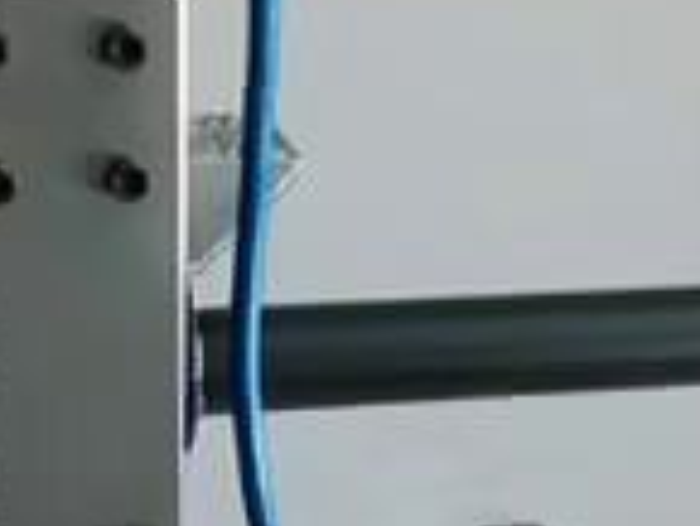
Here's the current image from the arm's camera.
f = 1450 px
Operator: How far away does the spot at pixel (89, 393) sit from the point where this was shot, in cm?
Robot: 35.6cm.
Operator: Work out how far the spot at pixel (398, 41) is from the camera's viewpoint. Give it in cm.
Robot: 88.0cm.
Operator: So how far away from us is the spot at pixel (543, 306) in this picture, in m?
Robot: 0.404m.
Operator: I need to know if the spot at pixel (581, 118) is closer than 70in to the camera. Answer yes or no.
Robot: Yes.
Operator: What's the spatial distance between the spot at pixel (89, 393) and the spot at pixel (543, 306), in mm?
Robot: 129mm.
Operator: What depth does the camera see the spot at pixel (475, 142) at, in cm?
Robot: 91.5cm.
